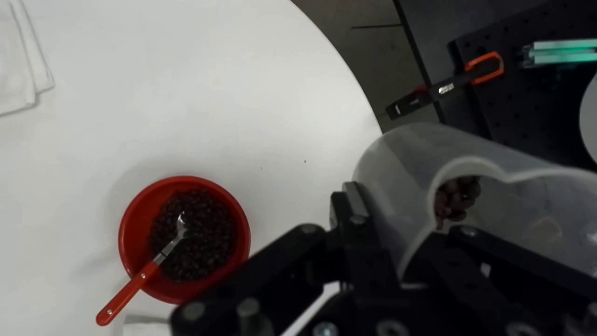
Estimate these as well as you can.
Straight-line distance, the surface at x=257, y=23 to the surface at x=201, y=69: 10.3 centimetres.
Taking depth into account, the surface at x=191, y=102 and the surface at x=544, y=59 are 45.1 centimetres apart.
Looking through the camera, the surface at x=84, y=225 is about 47.5 centimetres away.
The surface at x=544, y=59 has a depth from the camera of 40.9 centimetres.
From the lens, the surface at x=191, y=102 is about 48.2 centimetres away.
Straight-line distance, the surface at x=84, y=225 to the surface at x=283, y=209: 27.6 centimetres.
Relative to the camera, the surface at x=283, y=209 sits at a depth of 49.1 centimetres.
